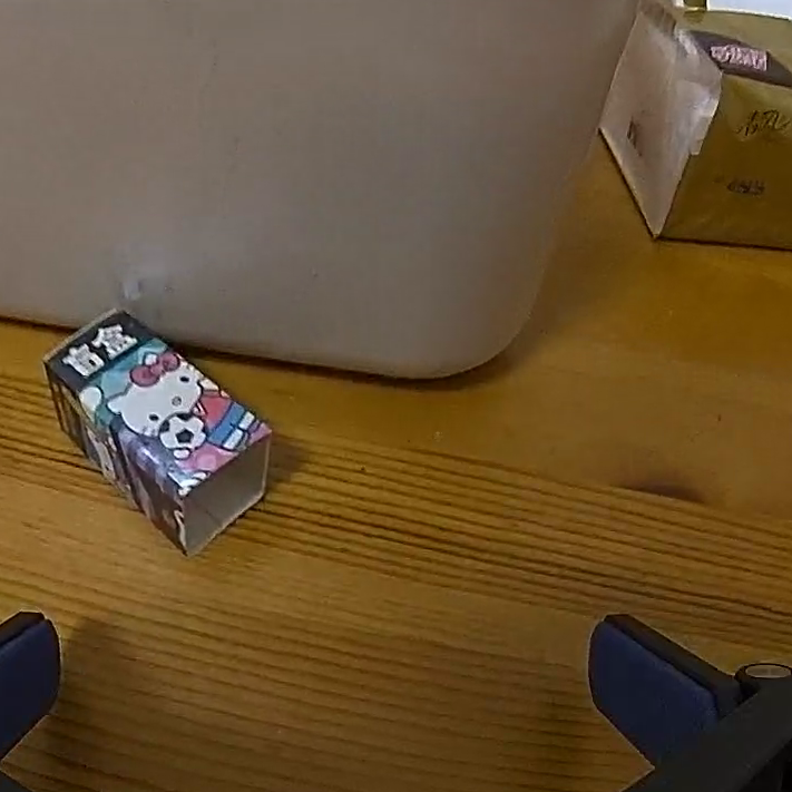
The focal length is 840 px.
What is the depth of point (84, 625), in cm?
16.5
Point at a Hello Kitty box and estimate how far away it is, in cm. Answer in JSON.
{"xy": [185, 452], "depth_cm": 16.4}
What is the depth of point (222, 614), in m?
0.169
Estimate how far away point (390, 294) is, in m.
0.176
